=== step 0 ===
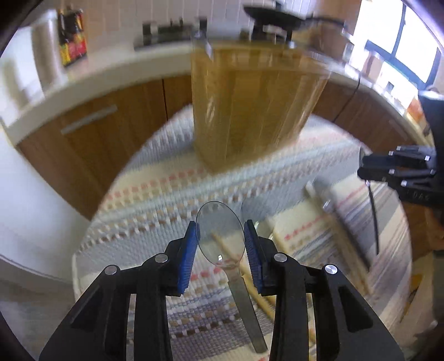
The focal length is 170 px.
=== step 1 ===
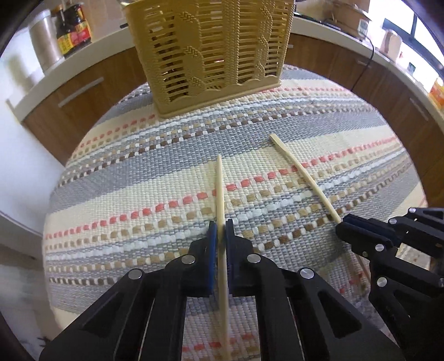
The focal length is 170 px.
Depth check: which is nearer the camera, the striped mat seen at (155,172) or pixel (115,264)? Looks like pixel (115,264).
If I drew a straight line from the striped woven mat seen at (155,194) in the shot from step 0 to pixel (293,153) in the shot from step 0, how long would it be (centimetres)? Straight line: 21.9 cm.
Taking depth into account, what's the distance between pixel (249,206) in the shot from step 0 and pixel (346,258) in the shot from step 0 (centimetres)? Roughly 16.0 cm in a straight line.
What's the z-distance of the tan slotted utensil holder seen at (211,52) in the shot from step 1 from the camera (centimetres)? Roughly 13.5 cm.
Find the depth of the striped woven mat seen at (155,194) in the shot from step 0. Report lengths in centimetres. 20.1 cm or so.
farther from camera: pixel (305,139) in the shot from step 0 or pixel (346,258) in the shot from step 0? Pixel (305,139) in the shot from step 0 is further away.
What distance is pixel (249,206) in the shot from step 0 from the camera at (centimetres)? 20.5 cm or so.
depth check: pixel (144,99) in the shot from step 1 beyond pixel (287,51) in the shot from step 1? no
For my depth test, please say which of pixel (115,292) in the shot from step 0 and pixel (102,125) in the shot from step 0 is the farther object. The more distant is pixel (102,125) in the shot from step 0.
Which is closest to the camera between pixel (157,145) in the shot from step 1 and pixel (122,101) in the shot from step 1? That's pixel (157,145) in the shot from step 1.
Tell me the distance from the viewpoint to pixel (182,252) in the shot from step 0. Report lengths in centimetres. Depth: 8.4 cm.
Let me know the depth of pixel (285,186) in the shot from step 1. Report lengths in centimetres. Close to 14.5 cm.
